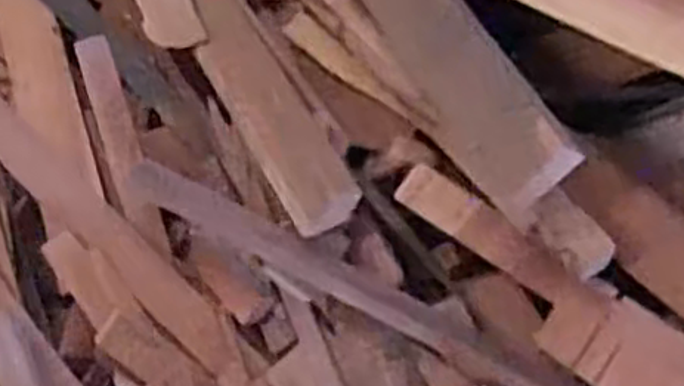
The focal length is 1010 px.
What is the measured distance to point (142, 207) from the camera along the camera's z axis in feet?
3.260

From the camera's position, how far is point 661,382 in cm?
90.0

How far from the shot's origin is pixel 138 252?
3.250 feet

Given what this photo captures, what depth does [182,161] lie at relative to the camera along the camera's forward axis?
1.145m

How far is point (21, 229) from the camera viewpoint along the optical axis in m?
1.185

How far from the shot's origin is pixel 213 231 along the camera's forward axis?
1006 millimetres

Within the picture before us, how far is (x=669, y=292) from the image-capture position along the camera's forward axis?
89.2 cm

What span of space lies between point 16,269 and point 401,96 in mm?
517

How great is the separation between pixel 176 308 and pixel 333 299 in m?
0.154

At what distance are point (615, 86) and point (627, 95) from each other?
1.3cm

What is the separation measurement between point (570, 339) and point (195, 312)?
347 mm

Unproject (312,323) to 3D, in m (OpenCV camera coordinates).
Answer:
(-0.031, 0.127, 1.010)

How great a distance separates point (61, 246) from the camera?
965 mm

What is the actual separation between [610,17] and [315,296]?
1.254 ft

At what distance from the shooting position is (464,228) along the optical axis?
95.7 centimetres

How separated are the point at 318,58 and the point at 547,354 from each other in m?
0.386

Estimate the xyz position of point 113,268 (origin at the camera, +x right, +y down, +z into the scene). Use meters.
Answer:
(-0.225, 0.075, 0.981)

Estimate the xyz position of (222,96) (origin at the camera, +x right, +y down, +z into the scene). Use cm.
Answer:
(-12.2, -9.7, 101.7)
